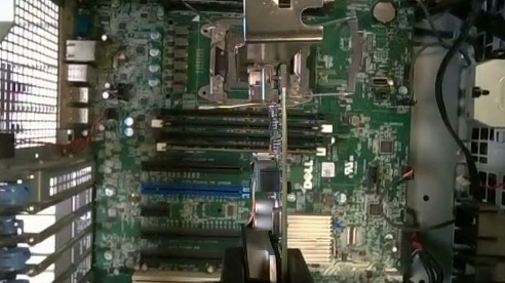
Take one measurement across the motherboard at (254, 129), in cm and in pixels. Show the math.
Actual span ~ 28.6 cm
Edge pixels: (90, 133), (408, 126)
Apparent span = sqrt((408 - 90)**2 + (133 - 126)**2) = 318 px
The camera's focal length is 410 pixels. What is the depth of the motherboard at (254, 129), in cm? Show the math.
Distance = focal length * actual span / apparent span = 410 * 28.6 / 318 = 36.9 cm
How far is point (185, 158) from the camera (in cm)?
36.3
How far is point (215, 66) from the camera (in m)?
0.360
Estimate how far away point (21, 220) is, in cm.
25.4
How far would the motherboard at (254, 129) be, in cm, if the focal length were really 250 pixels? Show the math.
Distance = focal length * actual span / apparent span = 250 * 28.6 / 318 = 22.5 cm
